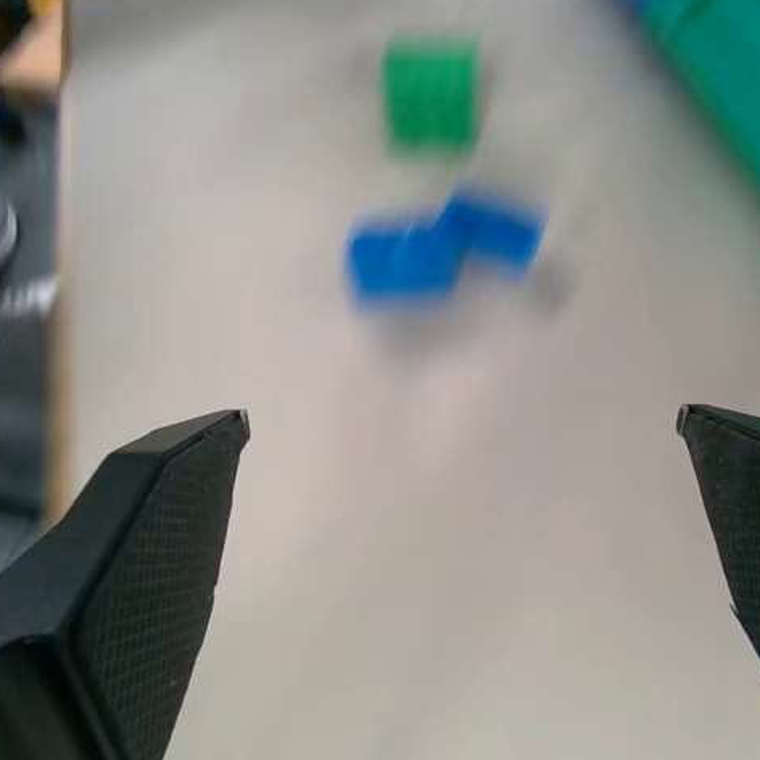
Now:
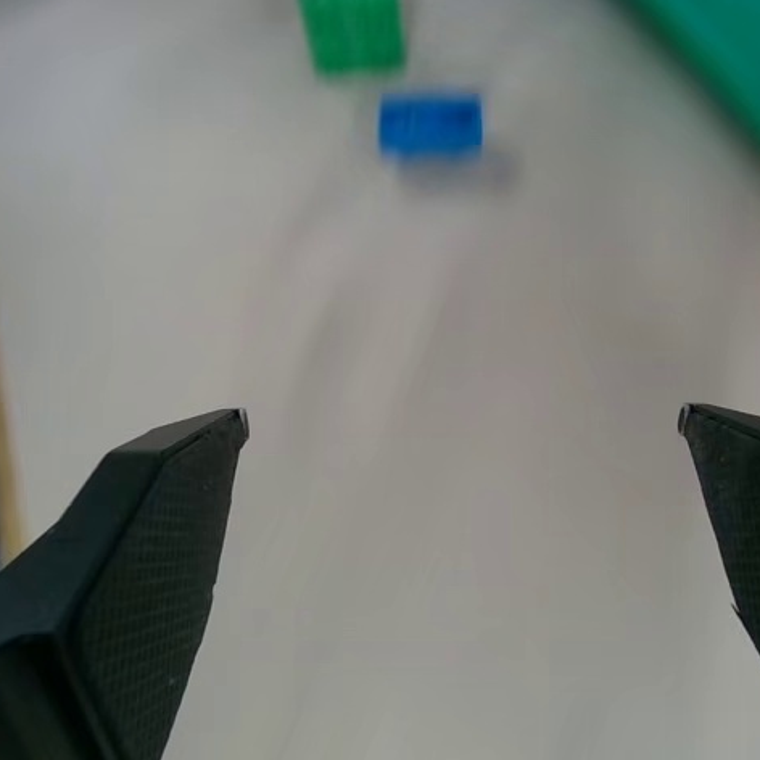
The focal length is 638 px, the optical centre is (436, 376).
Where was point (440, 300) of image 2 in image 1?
[479, 387]
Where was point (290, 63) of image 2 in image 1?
[370, 134]
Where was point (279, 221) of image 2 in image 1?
[340, 289]
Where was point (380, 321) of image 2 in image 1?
[421, 400]
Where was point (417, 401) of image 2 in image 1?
[444, 484]
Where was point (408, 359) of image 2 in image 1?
[441, 442]
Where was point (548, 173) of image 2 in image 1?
[599, 273]
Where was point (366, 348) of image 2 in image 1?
[404, 425]
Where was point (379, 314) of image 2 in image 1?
[420, 393]
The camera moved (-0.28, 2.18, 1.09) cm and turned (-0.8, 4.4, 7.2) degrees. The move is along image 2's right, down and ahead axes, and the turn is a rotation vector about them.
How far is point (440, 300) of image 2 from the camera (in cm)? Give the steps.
Same point in image 1: (479, 387)
Lens distortion: small
With the camera's turn undone = (479, 387) rotated by (0.8, -4.4, -7.2) degrees = (431, 376)
Shift in y = 376 - 300 = 76 px
Pixels from centre = 376 - 376 = 0 px
Depth = (focal length * move down - pixels from centre * move ahead) / shift = (638 * 2.18 - 0 * 1.09) / 76 = (1390.84 - 0) / 76 = 1390.84 / 76 = 18.3 cm
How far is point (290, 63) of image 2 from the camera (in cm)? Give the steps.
Same point in image 1: (370, 134)
Lens distortion: small
With the camera's turn undone = (370, 134) rotated by (0.8, -4.4, -7.2) degrees = (289, 134)
Shift in y = 134 - 63 = 71 px
Pixels from centre = 134 - 376 = -242 px
Depth = (focal length * move down - pixels from centre * move ahead) / shift = (638 * 2.18 - (-242) * 1.09) / 71 = (1390.84 - (-263.78)) / 71 = 1654.62 / 71 = 23.3 cm
